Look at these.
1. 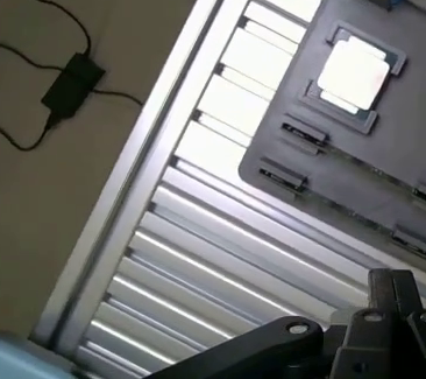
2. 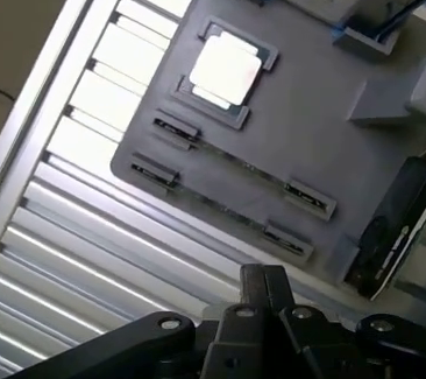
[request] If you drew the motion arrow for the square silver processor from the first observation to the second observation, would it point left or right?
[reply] left
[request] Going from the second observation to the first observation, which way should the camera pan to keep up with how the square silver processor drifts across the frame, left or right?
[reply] right
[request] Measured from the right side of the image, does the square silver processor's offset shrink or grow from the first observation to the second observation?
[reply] grow
